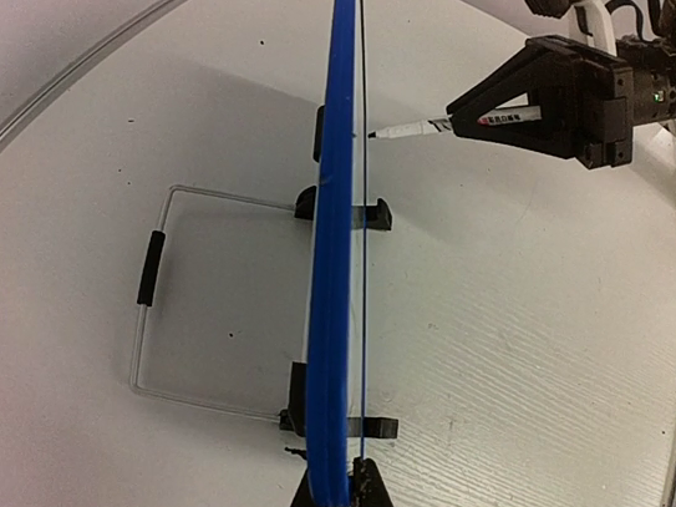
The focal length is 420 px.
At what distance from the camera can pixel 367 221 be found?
328 millimetres

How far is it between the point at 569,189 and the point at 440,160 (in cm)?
15.0

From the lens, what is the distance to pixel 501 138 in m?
0.24

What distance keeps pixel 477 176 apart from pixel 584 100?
0.17m

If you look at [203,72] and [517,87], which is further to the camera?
[203,72]

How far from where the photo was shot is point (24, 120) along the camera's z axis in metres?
0.33

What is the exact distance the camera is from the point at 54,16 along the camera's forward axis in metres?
0.40

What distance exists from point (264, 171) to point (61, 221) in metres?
0.17

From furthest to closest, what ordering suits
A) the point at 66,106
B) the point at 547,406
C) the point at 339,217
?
the point at 66,106 > the point at 547,406 > the point at 339,217

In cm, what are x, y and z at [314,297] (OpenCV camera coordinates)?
(-0.3, 0.6, 6.2)

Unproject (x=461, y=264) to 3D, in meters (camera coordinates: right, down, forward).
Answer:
(0.099, 0.009, 0.332)

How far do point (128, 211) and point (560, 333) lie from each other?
36.7cm

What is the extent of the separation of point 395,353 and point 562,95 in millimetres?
204

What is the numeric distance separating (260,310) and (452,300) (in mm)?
144

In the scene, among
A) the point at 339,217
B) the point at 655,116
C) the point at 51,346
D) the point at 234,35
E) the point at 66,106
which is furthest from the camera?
the point at 234,35

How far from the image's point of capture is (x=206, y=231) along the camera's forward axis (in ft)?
1.01

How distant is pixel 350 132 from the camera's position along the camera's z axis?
0.251 ft

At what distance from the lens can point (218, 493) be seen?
0.23 meters

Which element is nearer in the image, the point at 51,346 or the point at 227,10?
the point at 51,346

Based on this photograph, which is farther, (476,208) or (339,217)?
(476,208)

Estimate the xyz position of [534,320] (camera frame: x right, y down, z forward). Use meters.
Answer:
(0.161, 0.055, 0.320)

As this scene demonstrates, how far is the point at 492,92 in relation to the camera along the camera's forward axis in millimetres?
231

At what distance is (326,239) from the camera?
0.07 meters
